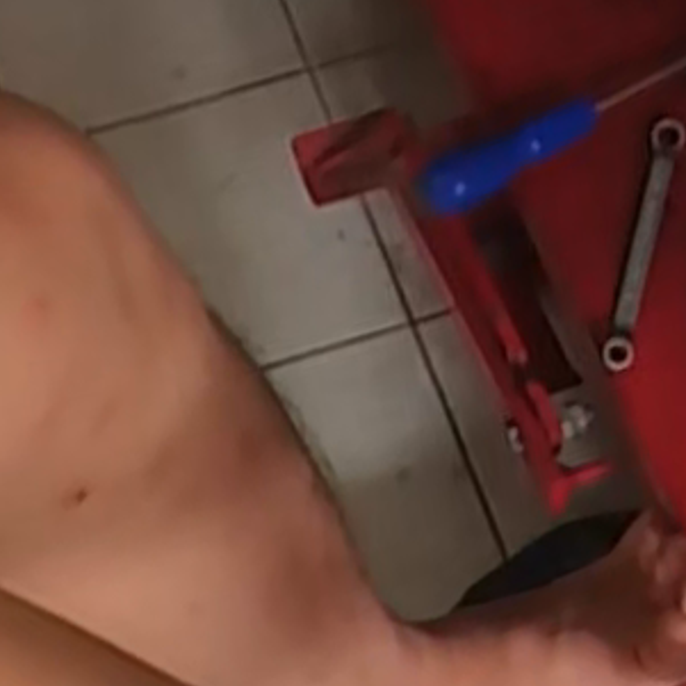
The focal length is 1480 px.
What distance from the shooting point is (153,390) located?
0.393 metres

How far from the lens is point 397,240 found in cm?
89.6

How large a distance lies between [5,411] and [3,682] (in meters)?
0.093

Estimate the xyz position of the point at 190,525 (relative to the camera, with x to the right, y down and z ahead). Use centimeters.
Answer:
(-4.6, 5.5, 44.4)

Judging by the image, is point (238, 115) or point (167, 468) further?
point (238, 115)

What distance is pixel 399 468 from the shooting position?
842mm

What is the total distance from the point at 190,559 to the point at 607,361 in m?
0.288

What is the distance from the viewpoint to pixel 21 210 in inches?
13.07

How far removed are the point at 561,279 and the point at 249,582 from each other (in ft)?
0.918

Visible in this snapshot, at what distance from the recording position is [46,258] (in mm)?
335

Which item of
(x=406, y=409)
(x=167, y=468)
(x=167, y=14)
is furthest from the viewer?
(x=167, y=14)

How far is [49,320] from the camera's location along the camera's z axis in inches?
13.14

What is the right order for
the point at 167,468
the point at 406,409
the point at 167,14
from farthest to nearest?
the point at 167,14
the point at 406,409
the point at 167,468

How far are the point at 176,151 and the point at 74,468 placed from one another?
0.599m

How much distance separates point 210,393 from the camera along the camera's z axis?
434 millimetres

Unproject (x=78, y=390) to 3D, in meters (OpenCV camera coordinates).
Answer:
(-0.062, 0.011, 0.346)

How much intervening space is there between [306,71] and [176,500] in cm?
55.6

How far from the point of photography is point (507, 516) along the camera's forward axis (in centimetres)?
82.0

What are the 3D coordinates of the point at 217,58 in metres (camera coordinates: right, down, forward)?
(-0.079, -0.179, 0.938)

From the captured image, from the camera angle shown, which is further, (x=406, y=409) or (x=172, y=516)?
(x=406, y=409)

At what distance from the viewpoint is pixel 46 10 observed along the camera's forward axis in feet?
3.113

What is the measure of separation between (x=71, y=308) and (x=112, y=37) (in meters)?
0.634

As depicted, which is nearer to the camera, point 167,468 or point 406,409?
point 167,468
